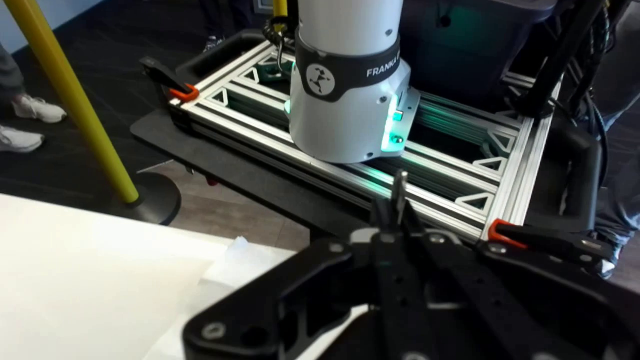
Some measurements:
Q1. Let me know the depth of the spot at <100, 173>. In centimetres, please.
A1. 165.8

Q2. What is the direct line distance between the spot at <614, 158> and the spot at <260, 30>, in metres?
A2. 1.863

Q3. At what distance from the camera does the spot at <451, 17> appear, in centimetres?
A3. 49.2

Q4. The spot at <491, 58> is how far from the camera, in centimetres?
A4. 51.4

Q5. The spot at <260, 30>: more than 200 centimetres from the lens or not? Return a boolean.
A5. False

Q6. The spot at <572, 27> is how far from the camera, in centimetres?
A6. 46.6

